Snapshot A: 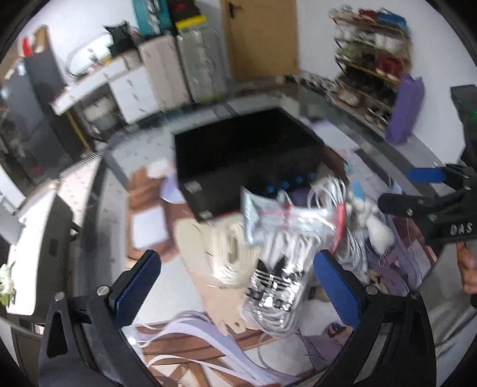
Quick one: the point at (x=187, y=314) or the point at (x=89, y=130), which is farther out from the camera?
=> The point at (x=89, y=130)
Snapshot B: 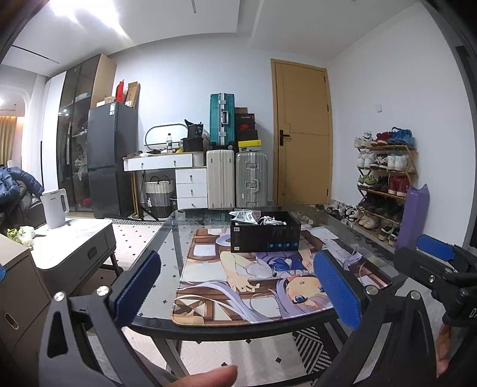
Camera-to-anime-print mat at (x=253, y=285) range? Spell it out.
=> Three hundred seventeen millimetres
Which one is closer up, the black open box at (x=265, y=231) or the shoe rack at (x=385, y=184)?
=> The black open box
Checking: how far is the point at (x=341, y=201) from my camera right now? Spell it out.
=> Two thousand three hundred eighteen millimetres
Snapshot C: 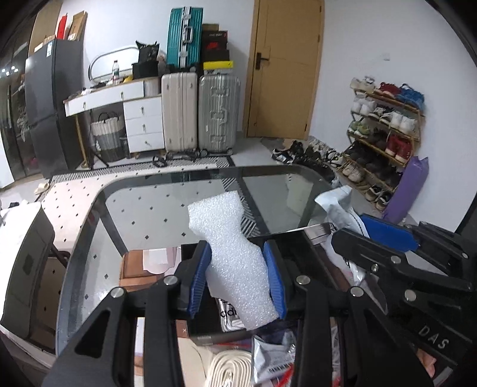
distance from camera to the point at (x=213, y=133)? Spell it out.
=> One thousand five hundred twenty-nine millimetres
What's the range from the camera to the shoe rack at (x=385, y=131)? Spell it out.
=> One thousand sixty-six millimetres
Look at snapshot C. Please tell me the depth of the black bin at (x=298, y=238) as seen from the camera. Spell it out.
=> Two hundred fifty-eight millimetres
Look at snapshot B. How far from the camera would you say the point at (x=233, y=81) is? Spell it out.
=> Two thousand one hundred fifty millimetres
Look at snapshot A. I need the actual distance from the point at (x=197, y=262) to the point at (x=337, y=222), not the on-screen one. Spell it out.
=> One hundred sixty millimetres
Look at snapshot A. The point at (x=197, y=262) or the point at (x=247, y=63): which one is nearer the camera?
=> The point at (x=197, y=262)
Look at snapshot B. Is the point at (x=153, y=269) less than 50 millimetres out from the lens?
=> No
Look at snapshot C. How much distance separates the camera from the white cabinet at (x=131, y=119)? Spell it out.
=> One thousand two hundred eighty millimetres
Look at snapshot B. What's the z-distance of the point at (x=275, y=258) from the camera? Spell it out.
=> Four hundred fifteen millimetres
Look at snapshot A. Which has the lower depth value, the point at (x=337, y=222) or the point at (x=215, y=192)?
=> The point at (x=337, y=222)
